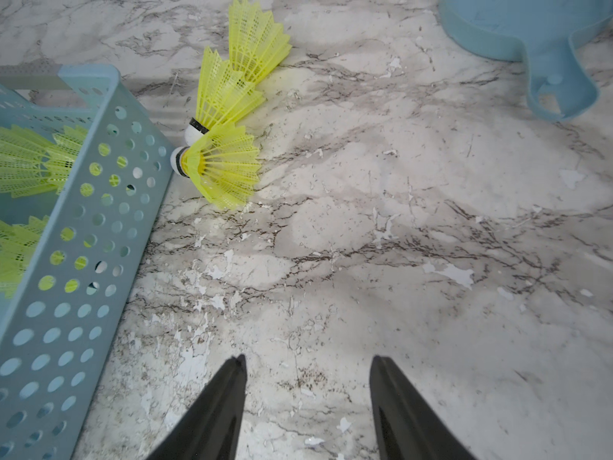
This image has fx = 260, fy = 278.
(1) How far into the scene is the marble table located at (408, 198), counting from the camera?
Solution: Depth: 20.6 centimeters.
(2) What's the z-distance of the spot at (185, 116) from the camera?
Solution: Its depth is about 27.1 centimeters.
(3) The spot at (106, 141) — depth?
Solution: 17.5 centimeters or so.
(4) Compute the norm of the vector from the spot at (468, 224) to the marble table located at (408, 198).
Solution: Around 4.4 centimeters, point to point.
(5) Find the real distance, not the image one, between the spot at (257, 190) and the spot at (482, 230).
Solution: Roughly 17.9 centimeters in a straight line.
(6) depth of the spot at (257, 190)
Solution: 23.1 centimeters from the camera.
